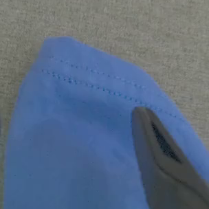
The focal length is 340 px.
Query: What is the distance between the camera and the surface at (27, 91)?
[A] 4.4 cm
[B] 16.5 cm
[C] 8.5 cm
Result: B
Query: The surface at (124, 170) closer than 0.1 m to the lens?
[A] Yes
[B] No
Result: B
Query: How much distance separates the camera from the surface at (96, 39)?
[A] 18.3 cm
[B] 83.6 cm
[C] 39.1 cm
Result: A
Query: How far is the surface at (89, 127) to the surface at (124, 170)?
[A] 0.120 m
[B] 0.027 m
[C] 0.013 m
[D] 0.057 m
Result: B
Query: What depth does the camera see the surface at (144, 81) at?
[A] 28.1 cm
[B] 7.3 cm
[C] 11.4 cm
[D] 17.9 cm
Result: D
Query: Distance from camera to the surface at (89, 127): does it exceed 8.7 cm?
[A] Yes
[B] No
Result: A
